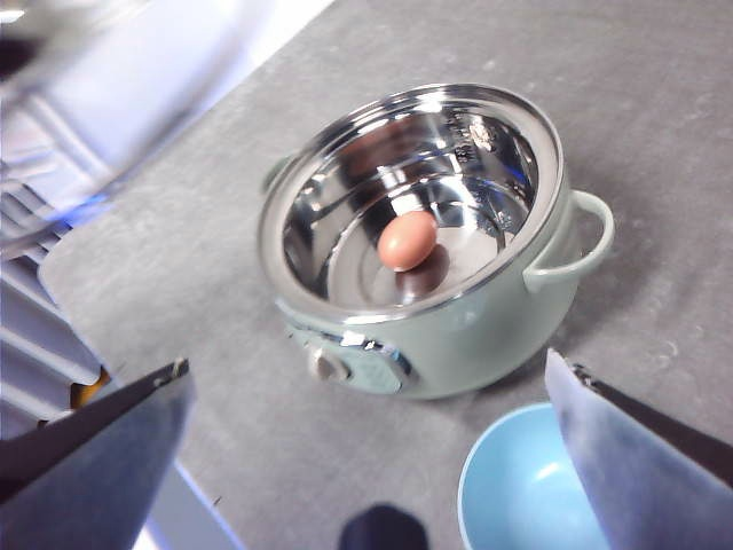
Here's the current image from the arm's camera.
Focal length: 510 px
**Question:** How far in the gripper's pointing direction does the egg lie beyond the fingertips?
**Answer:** ~0.280m

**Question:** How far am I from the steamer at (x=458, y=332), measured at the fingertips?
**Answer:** ~0.201m

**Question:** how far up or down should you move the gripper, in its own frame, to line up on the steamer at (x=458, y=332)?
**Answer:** 0.081m down

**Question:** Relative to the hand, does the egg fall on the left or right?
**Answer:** right

